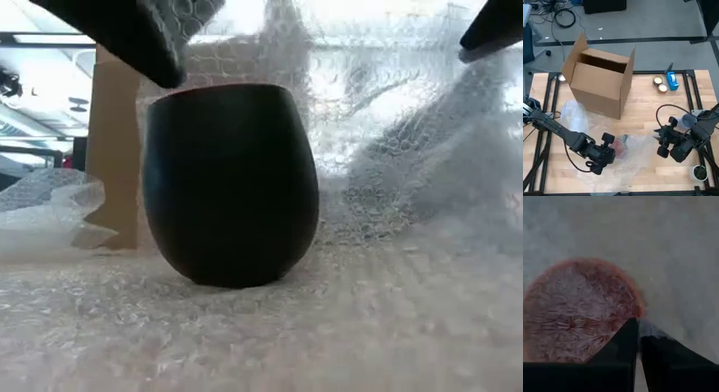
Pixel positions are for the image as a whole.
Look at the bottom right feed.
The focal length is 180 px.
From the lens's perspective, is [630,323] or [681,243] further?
[681,243]

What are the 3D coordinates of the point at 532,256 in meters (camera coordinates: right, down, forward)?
(-0.135, -0.058, 0.268)

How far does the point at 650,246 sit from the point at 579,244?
0.332 feet

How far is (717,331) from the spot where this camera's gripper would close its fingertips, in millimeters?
129

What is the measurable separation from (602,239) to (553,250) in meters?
0.08

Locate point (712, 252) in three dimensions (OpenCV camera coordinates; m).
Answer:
(0.108, -0.049, 0.209)

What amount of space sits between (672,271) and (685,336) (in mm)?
78

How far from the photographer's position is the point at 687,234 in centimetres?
21.9

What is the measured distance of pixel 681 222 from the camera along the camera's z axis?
224 mm

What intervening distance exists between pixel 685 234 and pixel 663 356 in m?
0.20

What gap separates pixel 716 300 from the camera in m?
0.20

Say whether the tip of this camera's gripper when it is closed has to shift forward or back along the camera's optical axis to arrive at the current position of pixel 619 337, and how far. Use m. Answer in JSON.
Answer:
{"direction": "back", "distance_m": 0.031}

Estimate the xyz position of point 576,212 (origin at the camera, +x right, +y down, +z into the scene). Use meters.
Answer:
(-0.068, -0.124, 0.266)

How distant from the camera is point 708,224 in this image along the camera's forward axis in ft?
0.71

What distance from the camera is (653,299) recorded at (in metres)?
0.21

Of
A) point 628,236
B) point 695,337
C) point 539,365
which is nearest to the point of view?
point 539,365

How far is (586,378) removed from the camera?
3.4 cm

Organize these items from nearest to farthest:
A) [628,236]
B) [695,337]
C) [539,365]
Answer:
[539,365] → [695,337] → [628,236]

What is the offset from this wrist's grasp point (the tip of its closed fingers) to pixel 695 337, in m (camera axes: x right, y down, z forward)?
(0.074, 0.028, 0.087)

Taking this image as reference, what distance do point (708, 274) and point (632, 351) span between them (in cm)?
17.6

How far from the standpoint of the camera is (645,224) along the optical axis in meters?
0.23

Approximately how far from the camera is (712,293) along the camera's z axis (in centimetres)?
20.0

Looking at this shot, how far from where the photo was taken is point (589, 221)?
0.26 m

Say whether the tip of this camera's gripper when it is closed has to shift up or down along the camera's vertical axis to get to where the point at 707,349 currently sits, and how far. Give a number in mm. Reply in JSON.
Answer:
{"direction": "down", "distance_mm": 41}

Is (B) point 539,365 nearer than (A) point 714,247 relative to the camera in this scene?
Yes

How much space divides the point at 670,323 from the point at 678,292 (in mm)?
38

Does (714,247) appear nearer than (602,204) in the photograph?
Yes
